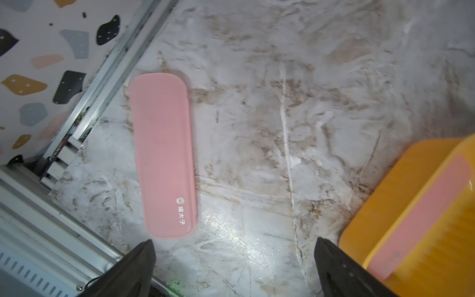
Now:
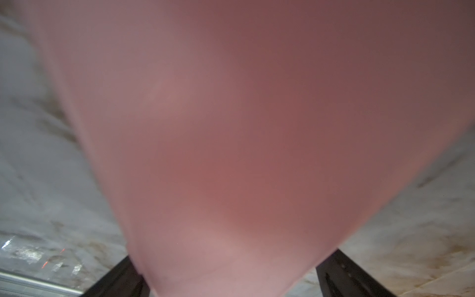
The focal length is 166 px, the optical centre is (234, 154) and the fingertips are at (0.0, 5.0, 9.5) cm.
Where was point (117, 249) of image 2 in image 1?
[133, 184]
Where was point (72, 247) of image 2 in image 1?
[116, 186]
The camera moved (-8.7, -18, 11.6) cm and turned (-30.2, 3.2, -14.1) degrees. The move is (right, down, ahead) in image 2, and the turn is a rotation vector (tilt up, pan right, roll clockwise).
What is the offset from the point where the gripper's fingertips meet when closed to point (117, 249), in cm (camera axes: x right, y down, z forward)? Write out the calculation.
Same point in image 1: (133, 184)
Lens distortion: small
Without the rotation = (133, 184) rotated by (30.2, -3.2, 14.1) degrees = (117, 63)
Parallax in y = 63 - 249 = -186 px
Pixels from centre = 63 - 154 = -91 px
Depth = (focal length * move down - pixels from centre * move ahead) / parallax = (166 * (-18) - (-91) * 11.6) / (-186) = (-2988 - (-1055.6)) / (-186) = -1932.4 / (-186) = 10.4 cm
Right of the camera: about -7.4 cm
Down from the camera: about 5.5 cm
Offset = (right, down, depth) - fingertips = (-7.4, 5.5, 10.4) - (0.0, 5.0, 9.5) = (-7.4, 0.5, 0.9) cm
Would the fingertips close on that exact spot? no
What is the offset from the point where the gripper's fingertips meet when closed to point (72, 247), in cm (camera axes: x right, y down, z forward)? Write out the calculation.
Same point in image 1: (116, 186)
Lens distortion: small
Without the rotation = (116, 186) rotated by (30.2, -3.2, 14.1) degrees = (96, 60)
Parallax in y = 60 - 247 = -187 px
Pixels from centre = 60 - 154 = -94 px
Depth = (focal length * move down - pixels from centre * move ahead) / parallax = (166 * (-18) - (-94) * 11.6) / (-187) = (-2988 - (-1090.4)) / (-187) = -1897.6 / (-187) = 10.1 cm
Right of the camera: about -9.9 cm
Down from the camera: about 5.2 cm
Offset = (right, down, depth) - fingertips = (-9.9, 5.2, 10.1) - (0.0, 5.0, 9.5) = (-9.9, 0.2, 0.6) cm
Would the fingertips close on that exact spot? no
